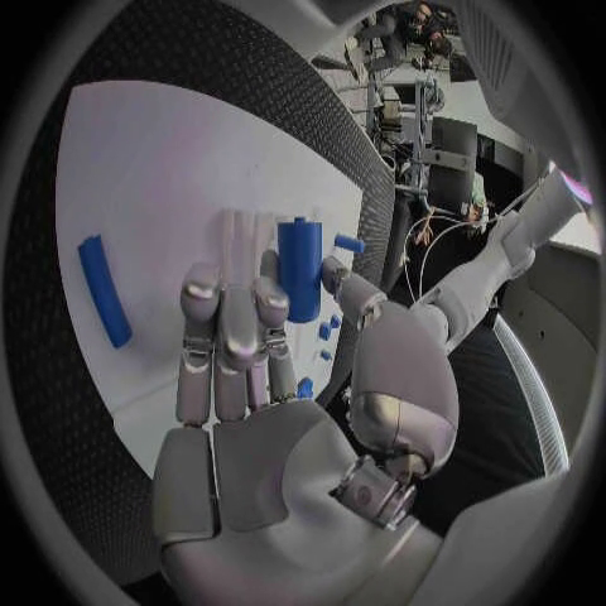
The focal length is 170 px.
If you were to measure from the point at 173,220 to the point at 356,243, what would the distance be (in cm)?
20.3

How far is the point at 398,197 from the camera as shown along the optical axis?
1.033m

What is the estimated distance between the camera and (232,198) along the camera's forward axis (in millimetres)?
116

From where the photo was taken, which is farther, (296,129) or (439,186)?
(439,186)

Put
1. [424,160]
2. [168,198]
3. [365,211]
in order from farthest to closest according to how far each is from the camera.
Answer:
1. [424,160]
2. [365,211]
3. [168,198]

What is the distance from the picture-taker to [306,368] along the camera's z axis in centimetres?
29.3

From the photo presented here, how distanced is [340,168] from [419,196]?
1.025 metres

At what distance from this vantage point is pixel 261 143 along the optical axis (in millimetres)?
119

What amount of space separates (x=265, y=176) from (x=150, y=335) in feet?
0.450

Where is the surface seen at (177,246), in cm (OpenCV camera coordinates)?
(-8.3, -2.9, 9.4)

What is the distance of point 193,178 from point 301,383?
0.276m

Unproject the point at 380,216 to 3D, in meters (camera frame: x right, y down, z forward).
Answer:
(0.229, -0.193, 0.431)

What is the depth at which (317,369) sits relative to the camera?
337 millimetres

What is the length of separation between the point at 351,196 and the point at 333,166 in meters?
0.072

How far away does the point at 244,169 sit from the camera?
11.6 cm

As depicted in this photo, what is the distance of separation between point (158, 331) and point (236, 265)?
0.074 metres

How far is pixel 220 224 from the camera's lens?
11.5cm

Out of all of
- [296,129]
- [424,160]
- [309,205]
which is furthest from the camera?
[424,160]

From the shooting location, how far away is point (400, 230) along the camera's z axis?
3.622 feet

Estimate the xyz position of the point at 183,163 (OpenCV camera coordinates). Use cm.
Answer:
(-7.6, -7.2, 8.1)

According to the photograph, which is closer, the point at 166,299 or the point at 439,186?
the point at 166,299

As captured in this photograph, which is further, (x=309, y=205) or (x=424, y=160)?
(x=424, y=160)

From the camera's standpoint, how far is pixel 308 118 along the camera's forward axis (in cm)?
14.8
